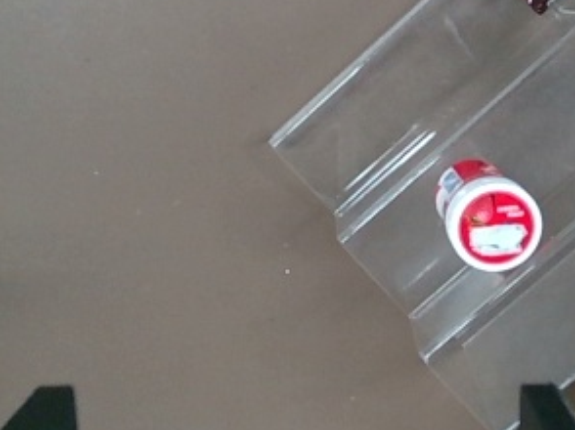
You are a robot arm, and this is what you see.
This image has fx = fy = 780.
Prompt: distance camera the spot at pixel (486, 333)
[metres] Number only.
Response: 0.55

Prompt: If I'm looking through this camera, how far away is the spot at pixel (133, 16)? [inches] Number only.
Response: 24

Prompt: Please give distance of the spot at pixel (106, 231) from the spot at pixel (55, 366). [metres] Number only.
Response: 0.13

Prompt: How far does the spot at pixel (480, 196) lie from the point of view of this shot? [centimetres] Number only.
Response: 41

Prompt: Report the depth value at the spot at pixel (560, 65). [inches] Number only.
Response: 23

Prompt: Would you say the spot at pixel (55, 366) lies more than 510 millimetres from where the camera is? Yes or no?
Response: yes

